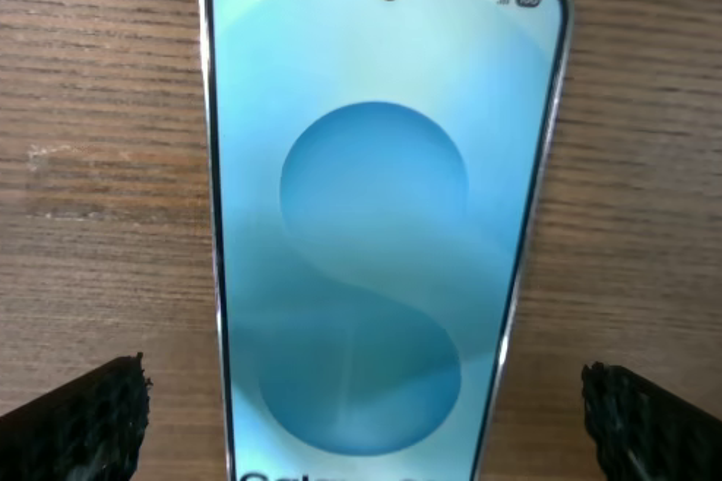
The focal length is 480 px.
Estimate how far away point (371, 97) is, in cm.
9.5
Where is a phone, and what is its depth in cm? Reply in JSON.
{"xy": [383, 62], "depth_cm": 9.3}
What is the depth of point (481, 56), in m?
0.093
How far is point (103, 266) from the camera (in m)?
0.115
